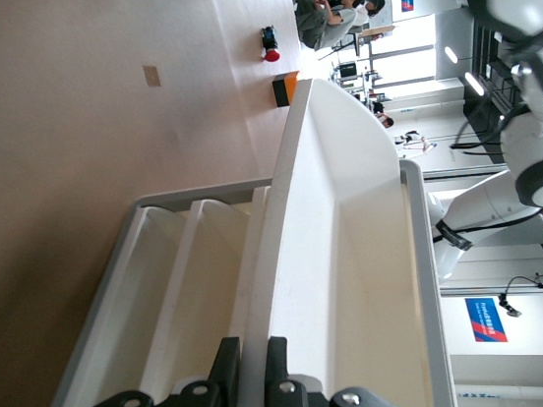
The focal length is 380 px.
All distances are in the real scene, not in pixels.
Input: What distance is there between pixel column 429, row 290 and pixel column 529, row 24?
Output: 277 mm.
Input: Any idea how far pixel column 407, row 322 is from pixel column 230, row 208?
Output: 189 mm.
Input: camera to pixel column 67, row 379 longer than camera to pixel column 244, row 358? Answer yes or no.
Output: Yes.
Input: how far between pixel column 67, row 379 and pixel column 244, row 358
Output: 228 mm.
